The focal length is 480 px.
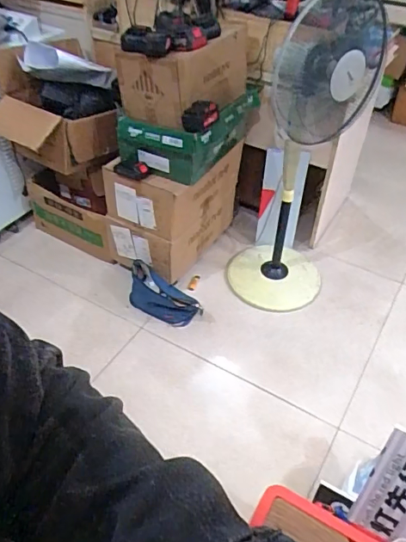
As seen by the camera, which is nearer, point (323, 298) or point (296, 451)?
point (296, 451)

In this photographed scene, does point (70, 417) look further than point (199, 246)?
No

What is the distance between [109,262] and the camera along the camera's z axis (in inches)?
81.30

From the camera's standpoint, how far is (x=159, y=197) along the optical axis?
1.711 meters

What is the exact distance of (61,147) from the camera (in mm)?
1766

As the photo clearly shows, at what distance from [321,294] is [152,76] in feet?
3.523

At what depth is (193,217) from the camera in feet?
6.008

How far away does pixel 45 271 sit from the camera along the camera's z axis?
203.9cm

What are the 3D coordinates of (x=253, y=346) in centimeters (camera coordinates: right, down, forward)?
(19.6, 29.3, 187.0)

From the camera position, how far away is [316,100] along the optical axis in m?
1.336

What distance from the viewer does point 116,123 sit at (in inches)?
63.63

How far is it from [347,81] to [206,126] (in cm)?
42.7

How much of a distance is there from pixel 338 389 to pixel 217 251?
2.537 ft

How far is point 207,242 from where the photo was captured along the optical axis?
200.3 centimetres

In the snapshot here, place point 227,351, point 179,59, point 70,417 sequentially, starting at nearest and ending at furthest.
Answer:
point 70,417 < point 179,59 < point 227,351

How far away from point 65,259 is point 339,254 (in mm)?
1202

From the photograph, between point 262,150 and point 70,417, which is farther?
point 262,150

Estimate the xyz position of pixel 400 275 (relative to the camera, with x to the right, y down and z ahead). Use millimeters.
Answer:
(842, 20, 2055)

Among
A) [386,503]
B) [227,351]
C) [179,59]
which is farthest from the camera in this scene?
[227,351]

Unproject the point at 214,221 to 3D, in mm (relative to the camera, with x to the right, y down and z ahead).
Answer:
(47, -202, 1965)

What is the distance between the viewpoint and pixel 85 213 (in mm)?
1998

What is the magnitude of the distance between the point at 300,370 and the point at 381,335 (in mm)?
351

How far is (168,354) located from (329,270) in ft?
2.614
